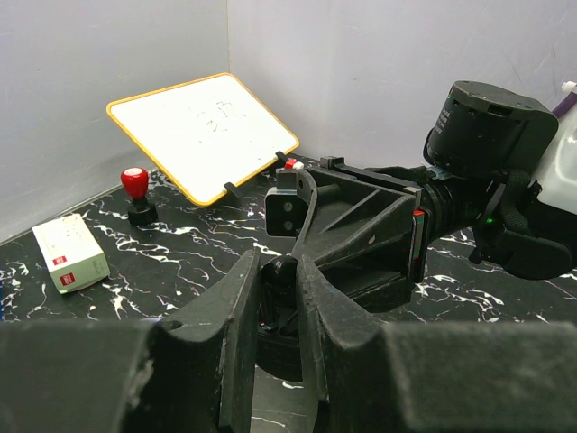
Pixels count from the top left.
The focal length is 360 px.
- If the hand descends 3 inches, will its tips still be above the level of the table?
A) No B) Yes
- B)
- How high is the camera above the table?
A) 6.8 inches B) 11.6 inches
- B)
